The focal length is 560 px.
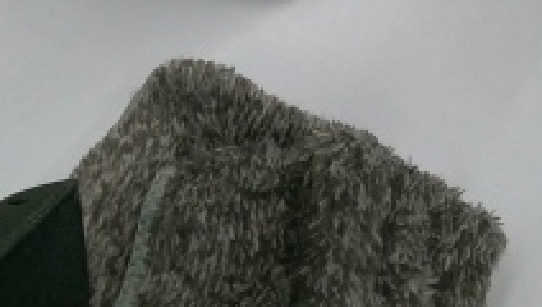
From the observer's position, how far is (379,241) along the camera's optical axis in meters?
0.140

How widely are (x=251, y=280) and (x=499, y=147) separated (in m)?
0.107

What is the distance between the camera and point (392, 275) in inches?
5.43

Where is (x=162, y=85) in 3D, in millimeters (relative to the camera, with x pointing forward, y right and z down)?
(194, -37, -23)

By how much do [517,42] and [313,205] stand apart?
0.133m

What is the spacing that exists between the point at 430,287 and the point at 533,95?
10.8cm

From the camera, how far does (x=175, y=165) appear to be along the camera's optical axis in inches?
6.59

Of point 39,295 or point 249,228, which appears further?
point 249,228

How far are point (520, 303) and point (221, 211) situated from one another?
9.9cm

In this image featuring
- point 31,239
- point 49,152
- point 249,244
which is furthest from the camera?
point 49,152

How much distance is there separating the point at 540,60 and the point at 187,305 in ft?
0.548

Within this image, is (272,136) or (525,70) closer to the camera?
(272,136)

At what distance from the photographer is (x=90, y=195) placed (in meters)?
0.171

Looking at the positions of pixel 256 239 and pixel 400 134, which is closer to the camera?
pixel 256 239

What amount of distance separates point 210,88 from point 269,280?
6.6 centimetres

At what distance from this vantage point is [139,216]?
6.76 inches

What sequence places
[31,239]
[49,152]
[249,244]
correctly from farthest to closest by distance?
[49,152] → [249,244] → [31,239]

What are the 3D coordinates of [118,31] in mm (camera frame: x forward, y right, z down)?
(230, -62, -50)

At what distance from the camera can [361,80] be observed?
216mm

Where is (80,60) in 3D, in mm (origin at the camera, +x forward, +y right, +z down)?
(223, -76, -37)

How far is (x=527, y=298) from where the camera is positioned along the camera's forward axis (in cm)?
17.2

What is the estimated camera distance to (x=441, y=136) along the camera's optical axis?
202 mm

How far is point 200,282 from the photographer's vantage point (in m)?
0.152
